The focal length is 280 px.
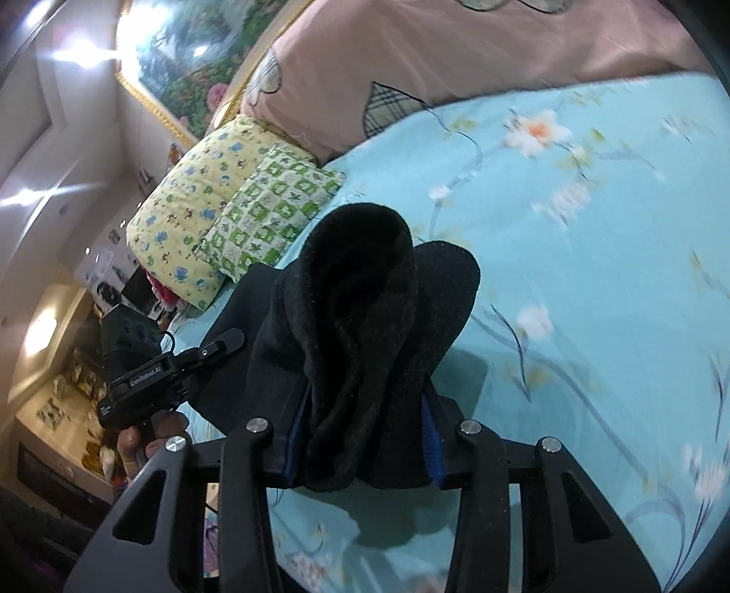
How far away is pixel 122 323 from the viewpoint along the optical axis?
8.02 inches

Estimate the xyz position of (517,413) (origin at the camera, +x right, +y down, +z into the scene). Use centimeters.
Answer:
(9.8, 7.1, 14.7)

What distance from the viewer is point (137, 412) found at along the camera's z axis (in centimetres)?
17.3

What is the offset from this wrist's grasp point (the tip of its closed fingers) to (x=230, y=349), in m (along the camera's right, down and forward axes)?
(-0.121, 0.009, 0.103)

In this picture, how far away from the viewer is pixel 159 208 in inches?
22.90

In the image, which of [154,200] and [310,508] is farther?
[154,200]

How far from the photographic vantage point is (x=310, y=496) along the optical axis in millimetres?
199

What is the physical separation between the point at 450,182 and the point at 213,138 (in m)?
0.698

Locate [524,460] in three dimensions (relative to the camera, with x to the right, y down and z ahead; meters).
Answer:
(0.048, 0.048, 0.063)

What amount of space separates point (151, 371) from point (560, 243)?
361 mm

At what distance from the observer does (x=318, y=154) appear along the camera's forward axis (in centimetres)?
68.4

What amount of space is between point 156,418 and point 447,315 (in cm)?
26.7

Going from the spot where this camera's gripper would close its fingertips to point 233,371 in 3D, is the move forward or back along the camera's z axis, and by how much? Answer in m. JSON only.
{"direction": "forward", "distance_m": 0.099}

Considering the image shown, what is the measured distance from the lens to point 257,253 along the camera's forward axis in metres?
0.569

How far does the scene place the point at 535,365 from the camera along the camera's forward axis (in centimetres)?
15.7

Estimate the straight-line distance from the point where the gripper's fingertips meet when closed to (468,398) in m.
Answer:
0.095

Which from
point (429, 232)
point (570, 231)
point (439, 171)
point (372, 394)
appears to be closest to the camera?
point (372, 394)

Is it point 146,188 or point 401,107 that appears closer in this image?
point 401,107

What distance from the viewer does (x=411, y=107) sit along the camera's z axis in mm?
464

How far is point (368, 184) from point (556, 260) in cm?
40.0

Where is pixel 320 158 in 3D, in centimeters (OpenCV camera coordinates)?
(-11.5, -38.7, 69.1)

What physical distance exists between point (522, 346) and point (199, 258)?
0.684 m

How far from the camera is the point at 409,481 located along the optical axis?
0.102 metres

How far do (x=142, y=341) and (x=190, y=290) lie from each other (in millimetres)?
415

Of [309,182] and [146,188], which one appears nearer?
[309,182]

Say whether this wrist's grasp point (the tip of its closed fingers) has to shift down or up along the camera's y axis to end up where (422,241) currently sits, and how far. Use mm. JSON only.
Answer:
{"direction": "up", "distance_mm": 105}

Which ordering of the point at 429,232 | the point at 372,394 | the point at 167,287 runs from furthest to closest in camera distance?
the point at 167,287
the point at 429,232
the point at 372,394
